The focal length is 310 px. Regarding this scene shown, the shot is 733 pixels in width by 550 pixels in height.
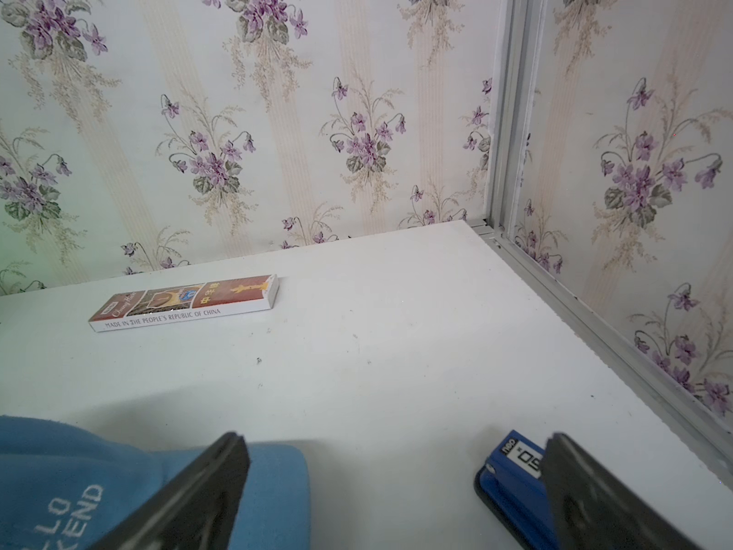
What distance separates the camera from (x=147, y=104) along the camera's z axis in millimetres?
409

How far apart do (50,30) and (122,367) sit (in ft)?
1.18

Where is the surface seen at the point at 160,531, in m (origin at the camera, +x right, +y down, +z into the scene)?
(-0.043, 0.050, 0.068)

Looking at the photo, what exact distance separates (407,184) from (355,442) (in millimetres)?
379

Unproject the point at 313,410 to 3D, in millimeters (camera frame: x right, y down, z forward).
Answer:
(-41, 100, 249)

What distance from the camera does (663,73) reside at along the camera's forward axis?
0.26m

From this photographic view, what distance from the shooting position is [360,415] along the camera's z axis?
0.24m

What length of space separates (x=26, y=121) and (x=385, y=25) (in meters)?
0.46

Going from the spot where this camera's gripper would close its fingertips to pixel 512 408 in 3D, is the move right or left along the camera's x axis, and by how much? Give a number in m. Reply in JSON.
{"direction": "right", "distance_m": 0.104}

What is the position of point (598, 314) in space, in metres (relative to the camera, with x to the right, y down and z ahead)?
(0.291, 0.045, 0.366)

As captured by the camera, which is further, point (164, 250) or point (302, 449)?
point (164, 250)

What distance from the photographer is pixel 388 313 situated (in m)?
0.33

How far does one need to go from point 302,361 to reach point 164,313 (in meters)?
0.18

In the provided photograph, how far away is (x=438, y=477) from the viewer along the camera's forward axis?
0.648 feet

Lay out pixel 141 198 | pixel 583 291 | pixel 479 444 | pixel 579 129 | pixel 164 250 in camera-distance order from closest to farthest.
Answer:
1. pixel 479 444
2. pixel 579 129
3. pixel 583 291
4. pixel 141 198
5. pixel 164 250

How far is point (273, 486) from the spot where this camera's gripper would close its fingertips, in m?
0.11

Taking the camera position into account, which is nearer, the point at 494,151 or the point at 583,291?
the point at 583,291

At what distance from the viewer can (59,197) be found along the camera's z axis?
0.44m

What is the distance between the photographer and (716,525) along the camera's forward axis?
0.517 ft

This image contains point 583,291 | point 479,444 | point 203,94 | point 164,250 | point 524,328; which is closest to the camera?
point 479,444

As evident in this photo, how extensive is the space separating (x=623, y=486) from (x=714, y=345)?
308mm

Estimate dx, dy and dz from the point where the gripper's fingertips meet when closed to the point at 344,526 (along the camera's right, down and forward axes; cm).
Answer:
(-2.0, 8.8, 8.9)

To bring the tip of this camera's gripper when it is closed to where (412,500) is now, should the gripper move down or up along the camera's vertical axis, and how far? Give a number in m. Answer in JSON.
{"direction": "down", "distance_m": 0.080}

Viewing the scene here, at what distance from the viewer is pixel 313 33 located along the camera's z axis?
1.294 ft

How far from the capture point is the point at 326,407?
9.80 inches

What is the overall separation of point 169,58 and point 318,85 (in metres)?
0.18

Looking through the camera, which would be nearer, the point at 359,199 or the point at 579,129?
the point at 579,129
